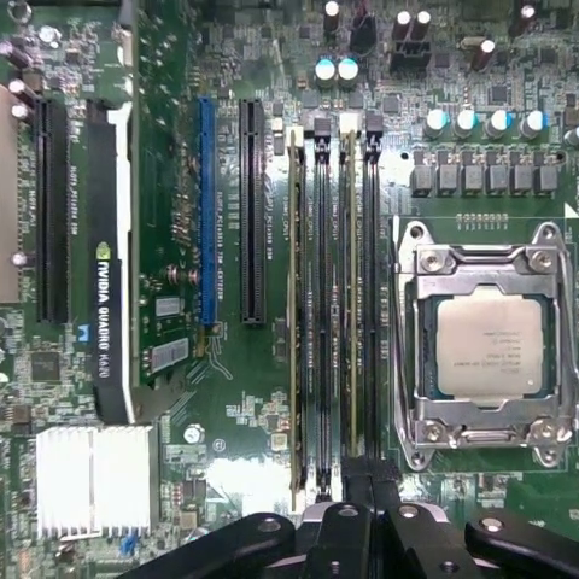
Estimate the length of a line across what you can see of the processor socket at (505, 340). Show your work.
True size: about 7.5 cm
Edges: (393, 344), (575, 339)
Size in pixels = sqrt((575 - 393)^2 + (344 - 339)^2) = 182 px
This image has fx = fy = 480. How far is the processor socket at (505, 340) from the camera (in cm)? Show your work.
Depth = focal length * true size / size in pixels = 480 * 7.5 / 182 = 19.8 cm
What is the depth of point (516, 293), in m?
0.194
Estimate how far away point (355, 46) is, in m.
0.199
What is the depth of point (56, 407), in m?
0.197
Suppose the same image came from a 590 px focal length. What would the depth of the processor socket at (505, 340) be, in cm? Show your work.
Depth = focal length * true size / size in pixels = 590 * 7.5 / 182 = 24.3 cm
